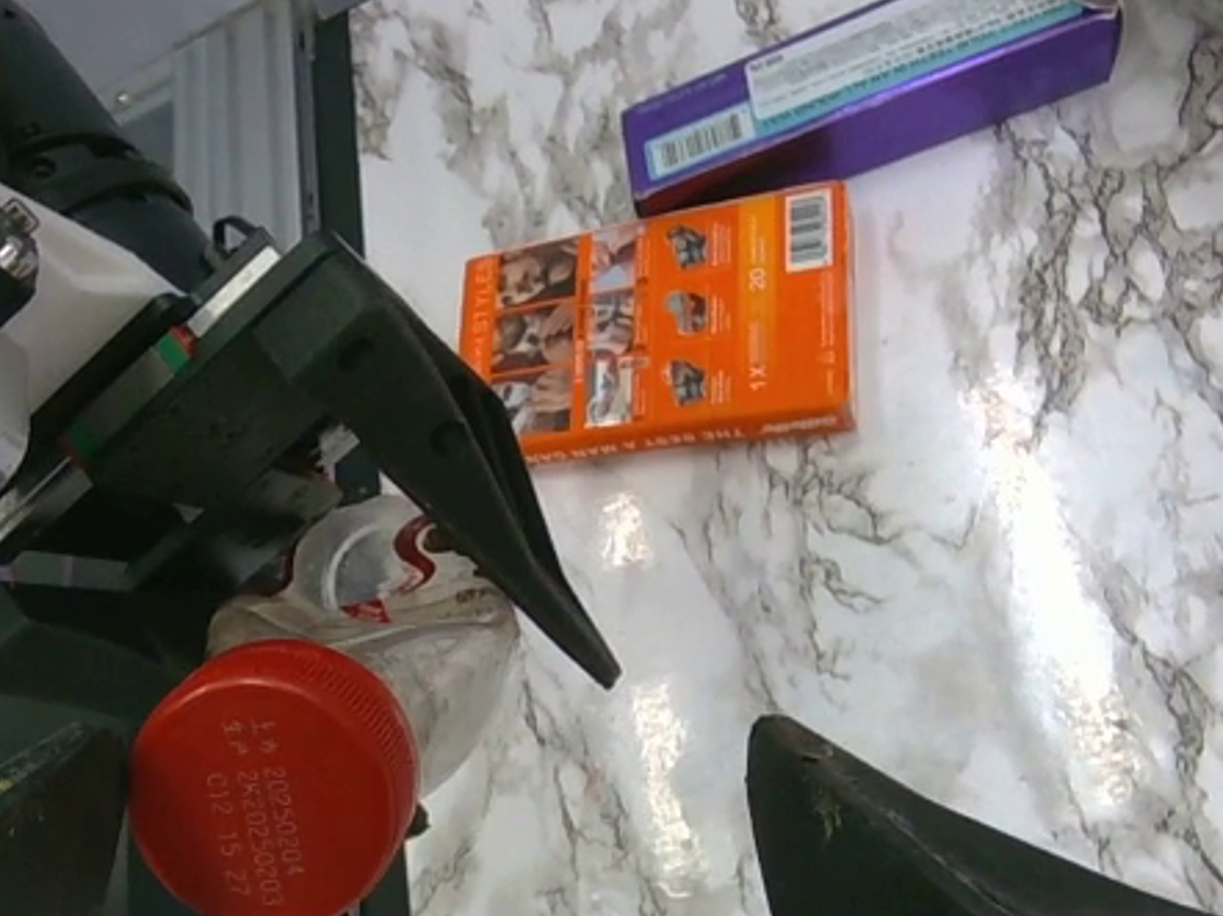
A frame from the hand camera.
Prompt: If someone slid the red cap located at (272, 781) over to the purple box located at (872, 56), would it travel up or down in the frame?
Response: Up

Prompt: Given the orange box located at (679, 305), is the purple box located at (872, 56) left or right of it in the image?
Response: Right

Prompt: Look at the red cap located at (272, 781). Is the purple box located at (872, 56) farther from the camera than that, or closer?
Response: Farther

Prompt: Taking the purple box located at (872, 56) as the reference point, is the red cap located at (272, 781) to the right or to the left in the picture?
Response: Left

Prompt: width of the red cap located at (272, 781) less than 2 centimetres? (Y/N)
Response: N

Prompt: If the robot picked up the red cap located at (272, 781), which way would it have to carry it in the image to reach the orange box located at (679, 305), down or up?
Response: Up

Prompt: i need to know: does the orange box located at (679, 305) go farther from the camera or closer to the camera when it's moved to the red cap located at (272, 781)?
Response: Closer

